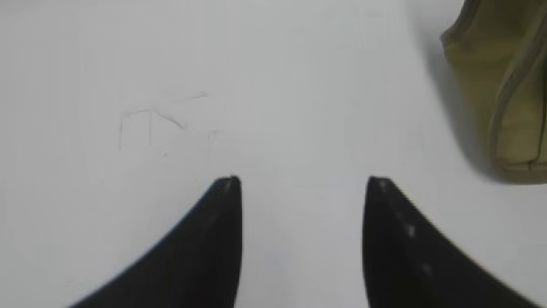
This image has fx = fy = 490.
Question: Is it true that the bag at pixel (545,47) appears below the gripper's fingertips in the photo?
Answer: no

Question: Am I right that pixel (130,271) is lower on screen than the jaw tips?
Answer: yes

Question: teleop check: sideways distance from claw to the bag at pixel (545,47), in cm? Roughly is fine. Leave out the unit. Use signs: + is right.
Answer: 14

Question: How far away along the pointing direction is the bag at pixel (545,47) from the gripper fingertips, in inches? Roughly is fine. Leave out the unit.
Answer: 7

